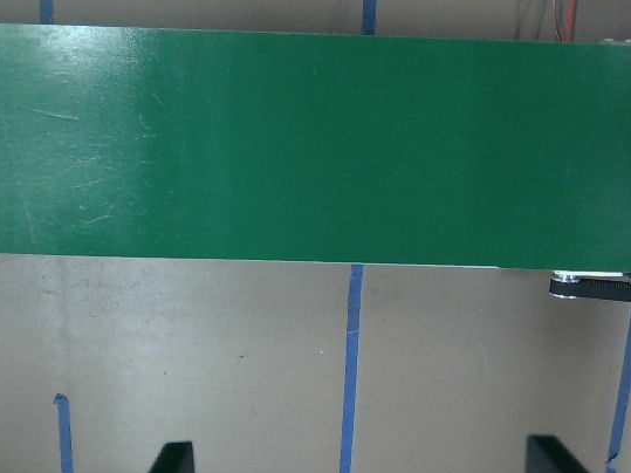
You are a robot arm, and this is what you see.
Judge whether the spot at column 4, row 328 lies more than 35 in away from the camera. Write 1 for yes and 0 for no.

0

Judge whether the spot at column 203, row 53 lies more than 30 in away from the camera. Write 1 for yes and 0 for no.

0

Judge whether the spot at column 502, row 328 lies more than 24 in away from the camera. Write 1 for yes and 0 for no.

0

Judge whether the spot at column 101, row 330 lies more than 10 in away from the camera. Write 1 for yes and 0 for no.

1

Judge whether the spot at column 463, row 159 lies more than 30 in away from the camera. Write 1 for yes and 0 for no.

0

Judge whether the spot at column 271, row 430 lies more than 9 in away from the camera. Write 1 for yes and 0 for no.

1

